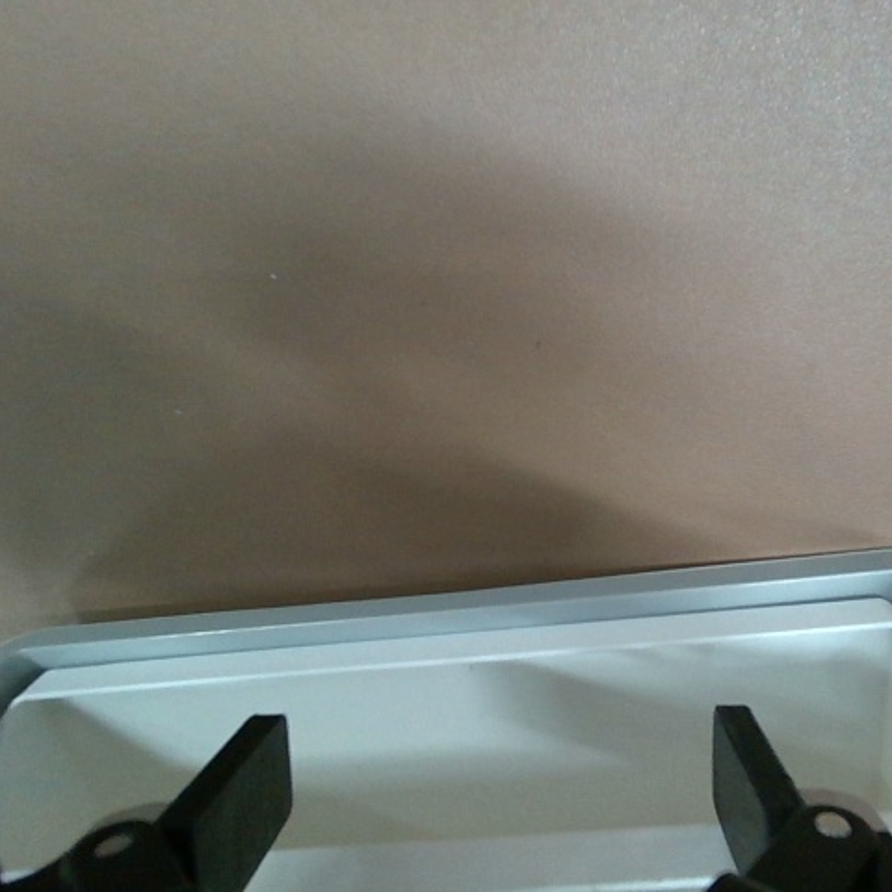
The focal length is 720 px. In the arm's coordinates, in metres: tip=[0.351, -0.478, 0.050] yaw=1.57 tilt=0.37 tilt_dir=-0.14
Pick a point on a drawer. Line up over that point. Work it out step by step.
Drawer: at (510, 606)
Where the gripper would land: (517, 649)
Offset right in the picture ≈ -0.003 m
Offset up in the picture ≈ 0.006 m
Picture right, in the arm's axes = (cos(yaw), sin(yaw)) = (cos(1.57), sin(1.57)) = (0.001, 1.000)
Picture up, in the arm's axes = (-sin(yaw), cos(yaw)) = (-1.000, 0.001)
Move = offset right × picture right + offset up × picture up = -0.003 × (0.001, 1.000) + 0.006 × (-1.000, 0.001) = (-0.006, -0.003) m
Goal = tip + move = (0.351, -0.478) + (-0.006, -0.003) = (0.345, -0.481) m
Length of the move = √((-0.006)² + (-0.003)²) = 0.007 m
Already lined up (within 0.02 m)? 0.007 < 0.02, so yes
